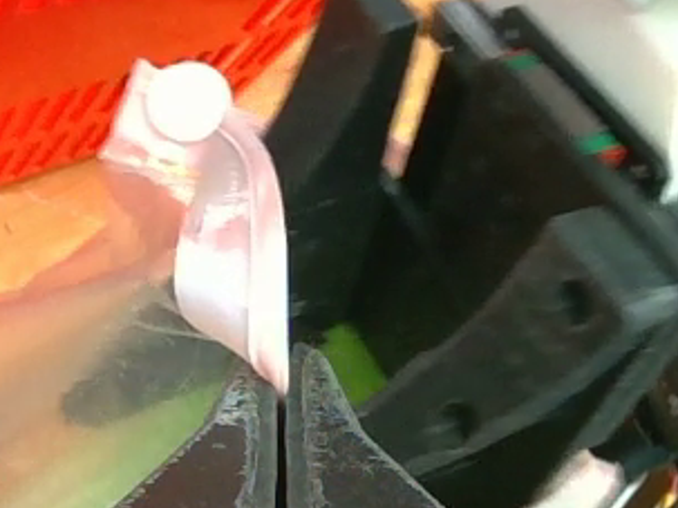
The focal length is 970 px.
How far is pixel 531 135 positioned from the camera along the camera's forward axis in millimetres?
172

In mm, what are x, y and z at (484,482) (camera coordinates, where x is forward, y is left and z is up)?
(193, -28, -45)

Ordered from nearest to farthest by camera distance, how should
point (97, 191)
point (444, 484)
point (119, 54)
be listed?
point (444, 484), point (119, 54), point (97, 191)

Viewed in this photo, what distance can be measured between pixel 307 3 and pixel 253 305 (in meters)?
0.350

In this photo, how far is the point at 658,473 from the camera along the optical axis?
25.22 inches

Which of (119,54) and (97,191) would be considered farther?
(97,191)

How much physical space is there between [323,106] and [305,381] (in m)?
0.083

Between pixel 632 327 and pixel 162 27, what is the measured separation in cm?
29.0

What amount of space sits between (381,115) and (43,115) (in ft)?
0.856

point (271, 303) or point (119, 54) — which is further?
point (119, 54)

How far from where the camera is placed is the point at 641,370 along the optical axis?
163 mm

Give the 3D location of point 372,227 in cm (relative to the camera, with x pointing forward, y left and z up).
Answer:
(22.3, -0.7, 0.6)

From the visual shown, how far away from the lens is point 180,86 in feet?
0.646

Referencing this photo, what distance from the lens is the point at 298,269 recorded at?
0.219 m

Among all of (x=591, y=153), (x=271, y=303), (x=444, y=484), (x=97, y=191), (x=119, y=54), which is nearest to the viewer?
(x=271, y=303)

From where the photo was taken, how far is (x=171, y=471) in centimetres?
9.6

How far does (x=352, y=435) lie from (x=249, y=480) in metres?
0.018

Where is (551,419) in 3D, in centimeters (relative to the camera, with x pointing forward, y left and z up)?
(17.4, -3.8, -3.0)

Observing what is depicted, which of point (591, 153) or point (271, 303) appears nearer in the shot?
point (271, 303)

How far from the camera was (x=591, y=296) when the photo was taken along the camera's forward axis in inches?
6.03

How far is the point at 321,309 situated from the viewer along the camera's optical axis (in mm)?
237

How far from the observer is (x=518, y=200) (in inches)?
7.11

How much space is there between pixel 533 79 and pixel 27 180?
382 mm
